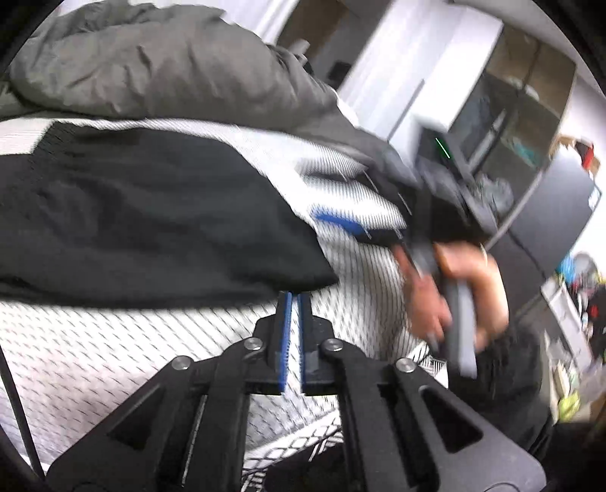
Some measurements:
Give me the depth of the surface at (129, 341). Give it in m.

0.134 metres

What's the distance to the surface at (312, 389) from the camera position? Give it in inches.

2.7 inches

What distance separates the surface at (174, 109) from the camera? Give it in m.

0.427 metres

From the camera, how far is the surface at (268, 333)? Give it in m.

0.090 metres

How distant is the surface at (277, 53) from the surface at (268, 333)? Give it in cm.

71.9 centimetres

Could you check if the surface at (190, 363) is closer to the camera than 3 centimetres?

no

